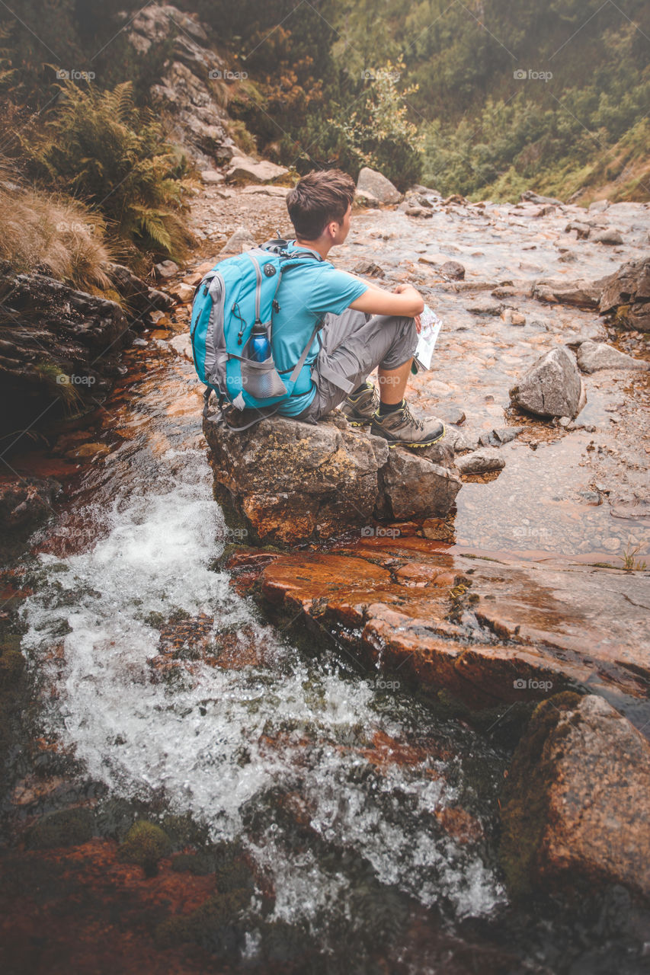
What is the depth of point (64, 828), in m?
1.871
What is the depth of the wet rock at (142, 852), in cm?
185.3
